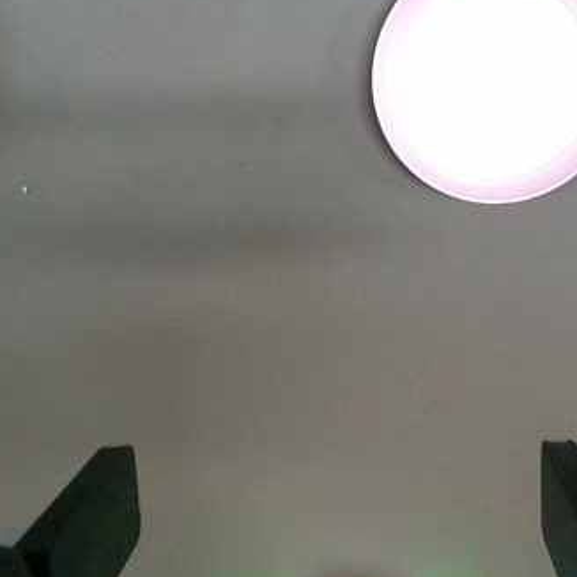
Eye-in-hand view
whats the distance to the pink plate @ (501,73) from the gripper fingers 42.6 cm
